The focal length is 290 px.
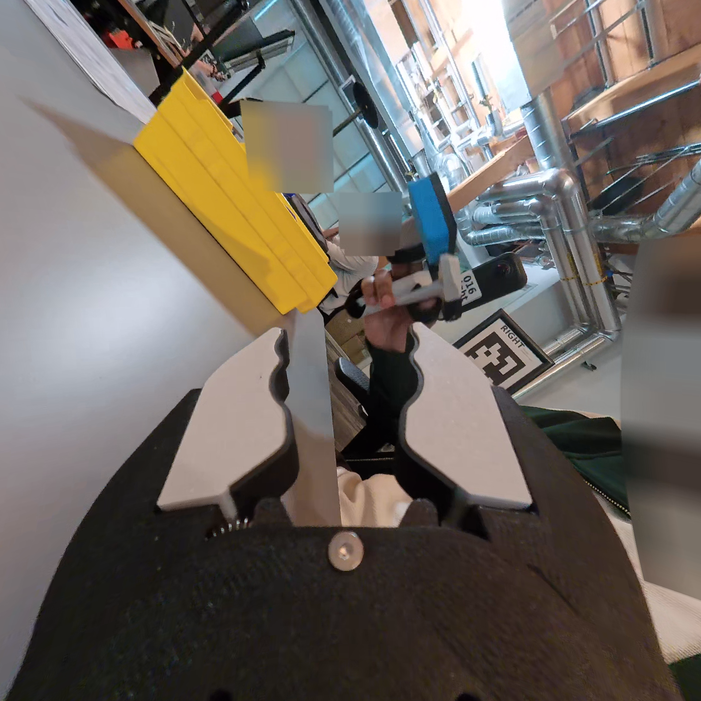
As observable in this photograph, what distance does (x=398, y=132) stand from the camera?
4.674 meters

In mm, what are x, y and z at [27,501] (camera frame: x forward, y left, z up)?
(90, 99, -46)

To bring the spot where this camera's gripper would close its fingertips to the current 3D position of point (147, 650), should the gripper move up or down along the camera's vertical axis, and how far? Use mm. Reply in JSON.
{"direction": "down", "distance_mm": 50}

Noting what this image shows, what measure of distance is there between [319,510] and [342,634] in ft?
0.646

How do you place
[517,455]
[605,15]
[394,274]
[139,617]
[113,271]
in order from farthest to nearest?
1. [605,15]
2. [394,274]
3. [113,271]
4. [517,455]
5. [139,617]

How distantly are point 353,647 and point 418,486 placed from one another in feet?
0.116

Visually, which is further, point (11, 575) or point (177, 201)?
point (177, 201)

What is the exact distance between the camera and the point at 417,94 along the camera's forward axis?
3924mm

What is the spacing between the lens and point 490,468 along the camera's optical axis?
67 millimetres

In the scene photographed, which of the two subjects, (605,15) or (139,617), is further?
(605,15)

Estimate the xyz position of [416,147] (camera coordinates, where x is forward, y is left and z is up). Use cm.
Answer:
(472.7, -105.3, 326.0)

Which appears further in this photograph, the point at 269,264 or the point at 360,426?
the point at 360,426

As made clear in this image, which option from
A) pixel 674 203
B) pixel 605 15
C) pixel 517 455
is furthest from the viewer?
pixel 605 15

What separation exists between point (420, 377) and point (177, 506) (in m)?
0.072

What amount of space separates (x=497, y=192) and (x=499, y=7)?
1263 mm

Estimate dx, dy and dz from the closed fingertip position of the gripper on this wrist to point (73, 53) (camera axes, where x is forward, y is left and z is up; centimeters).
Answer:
(21.1, 33.4, 34.9)

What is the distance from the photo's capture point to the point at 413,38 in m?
4.010

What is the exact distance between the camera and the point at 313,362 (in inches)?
17.43

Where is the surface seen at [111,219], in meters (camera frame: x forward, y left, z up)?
(0.220, 0.178, 0.098)

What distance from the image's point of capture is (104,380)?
0.136 m

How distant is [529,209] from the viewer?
2.601 metres

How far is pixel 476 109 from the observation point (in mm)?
3457

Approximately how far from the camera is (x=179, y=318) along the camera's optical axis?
216mm

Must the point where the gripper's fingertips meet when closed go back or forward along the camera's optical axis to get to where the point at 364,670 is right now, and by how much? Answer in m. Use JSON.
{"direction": "back", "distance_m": 0.106}

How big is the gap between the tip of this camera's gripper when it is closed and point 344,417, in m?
2.254

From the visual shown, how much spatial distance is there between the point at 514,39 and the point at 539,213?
1.187 m

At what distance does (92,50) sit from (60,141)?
1.296 ft
